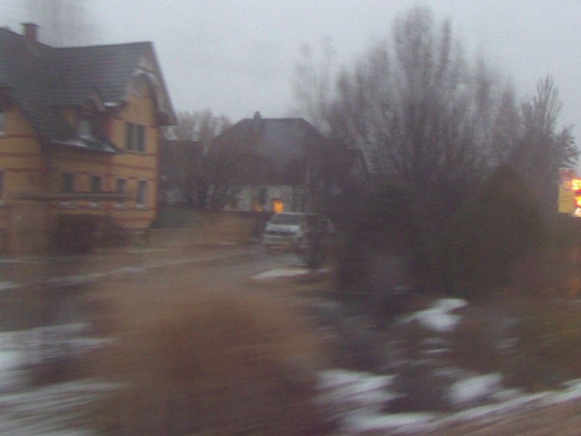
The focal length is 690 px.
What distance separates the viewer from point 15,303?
20.4 feet

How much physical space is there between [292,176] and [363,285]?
787 centimetres

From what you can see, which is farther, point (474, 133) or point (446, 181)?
point (446, 181)

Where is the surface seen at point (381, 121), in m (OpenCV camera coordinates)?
(2.34, -2.37, 17.46)

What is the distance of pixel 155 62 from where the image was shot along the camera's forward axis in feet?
118

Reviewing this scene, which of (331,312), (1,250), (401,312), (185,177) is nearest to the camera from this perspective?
(1,250)

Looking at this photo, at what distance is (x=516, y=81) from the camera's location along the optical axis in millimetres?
18928

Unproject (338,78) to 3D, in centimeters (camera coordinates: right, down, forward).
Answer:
(136, -377, 1937)

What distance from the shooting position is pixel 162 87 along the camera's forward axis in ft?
121

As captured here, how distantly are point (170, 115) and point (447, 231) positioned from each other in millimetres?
25575

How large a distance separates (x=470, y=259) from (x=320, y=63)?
7.91 m

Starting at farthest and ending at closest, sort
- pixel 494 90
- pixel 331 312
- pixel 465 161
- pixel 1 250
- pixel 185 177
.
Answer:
pixel 185 177
pixel 494 90
pixel 465 161
pixel 331 312
pixel 1 250

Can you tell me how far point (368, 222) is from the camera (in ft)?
30.2

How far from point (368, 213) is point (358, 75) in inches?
428

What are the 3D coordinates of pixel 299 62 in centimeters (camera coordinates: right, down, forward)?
(26, -384, 1769)

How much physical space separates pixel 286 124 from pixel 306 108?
885 millimetres

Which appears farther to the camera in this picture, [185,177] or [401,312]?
[185,177]

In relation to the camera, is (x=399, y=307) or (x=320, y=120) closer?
(x=399, y=307)

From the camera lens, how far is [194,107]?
150 ft

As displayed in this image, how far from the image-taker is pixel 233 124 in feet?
148

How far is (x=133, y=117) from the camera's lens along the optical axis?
35196 mm

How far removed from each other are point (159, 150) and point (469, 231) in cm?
3410

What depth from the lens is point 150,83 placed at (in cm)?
3679
